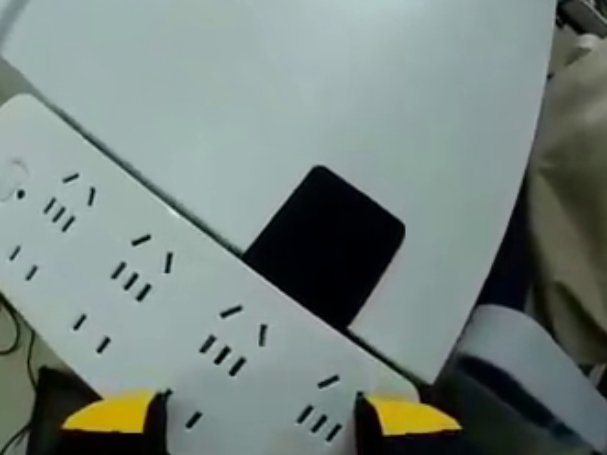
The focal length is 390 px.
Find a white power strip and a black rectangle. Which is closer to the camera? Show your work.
White power strip: at (129, 292), depth ~ 13.2 cm
Black rectangle: at (329, 246), depth ~ 15.5 cm
Depths: 13.2 < 15.5
Closer: white power strip
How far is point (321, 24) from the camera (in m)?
0.20
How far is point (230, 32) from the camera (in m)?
0.19
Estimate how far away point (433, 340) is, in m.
0.14
